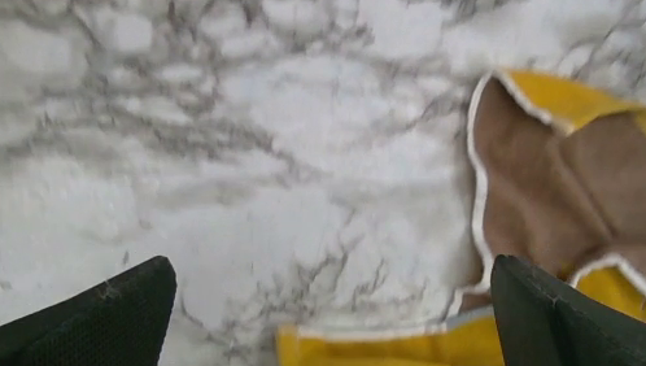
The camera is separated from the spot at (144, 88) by 302mm.
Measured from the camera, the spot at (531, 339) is 116mm away.
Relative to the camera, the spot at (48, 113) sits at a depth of 288mm.
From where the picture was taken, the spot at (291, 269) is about 320mm away.
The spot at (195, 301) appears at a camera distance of 304mm.
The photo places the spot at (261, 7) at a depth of 322mm.
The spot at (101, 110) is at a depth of 295mm.
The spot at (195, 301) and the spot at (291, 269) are 55mm apart.
